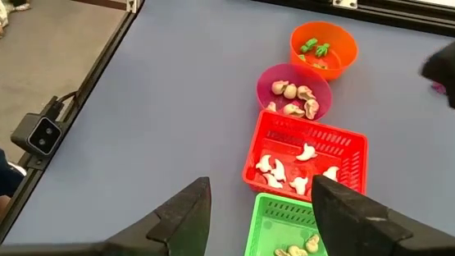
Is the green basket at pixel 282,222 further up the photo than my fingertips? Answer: no
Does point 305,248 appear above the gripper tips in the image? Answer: no
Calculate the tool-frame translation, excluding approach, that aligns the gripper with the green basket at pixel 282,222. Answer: 51 mm right, then 163 mm down
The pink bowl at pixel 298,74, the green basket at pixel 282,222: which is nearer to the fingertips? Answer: the green basket
